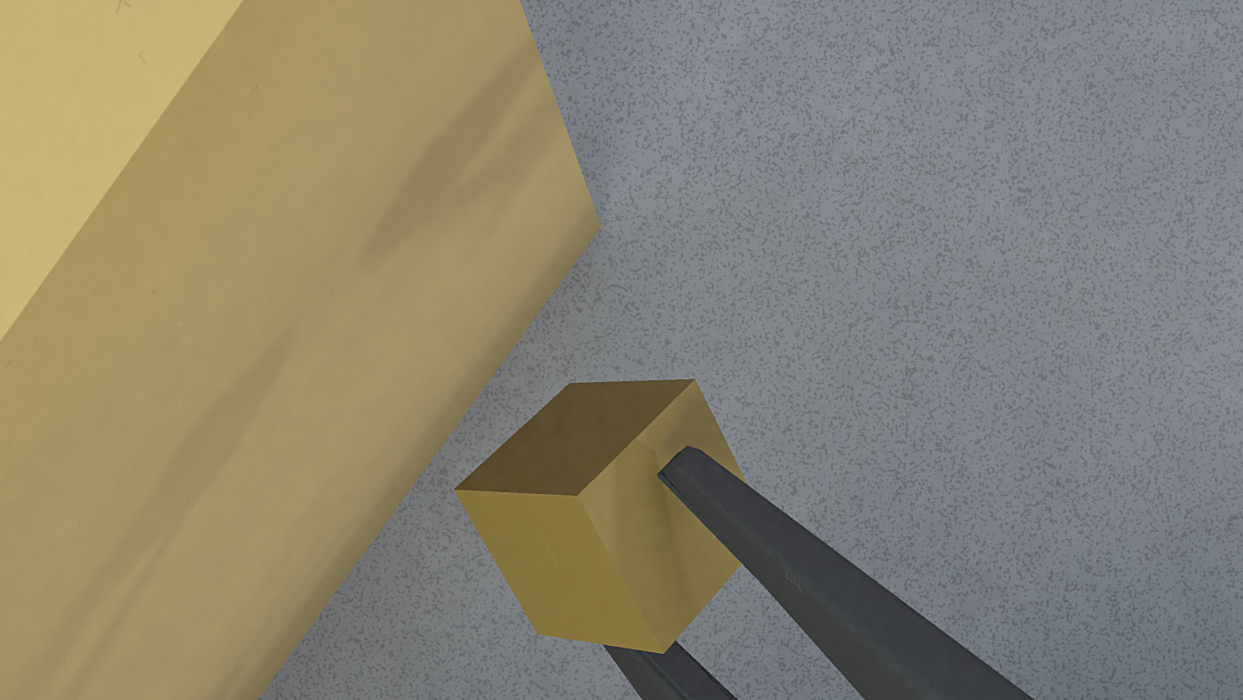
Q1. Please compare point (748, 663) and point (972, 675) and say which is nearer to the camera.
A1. Point (972, 675).

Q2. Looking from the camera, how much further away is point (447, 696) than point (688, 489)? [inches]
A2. About 40.0 inches.

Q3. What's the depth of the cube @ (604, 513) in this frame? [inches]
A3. About 8.9 inches.

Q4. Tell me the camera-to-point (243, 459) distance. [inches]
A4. About 12.2 inches.

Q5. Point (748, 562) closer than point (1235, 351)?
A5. Yes.

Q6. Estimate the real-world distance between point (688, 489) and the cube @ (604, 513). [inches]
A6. About 0.5 inches.

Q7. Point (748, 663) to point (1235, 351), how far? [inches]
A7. About 18.2 inches.

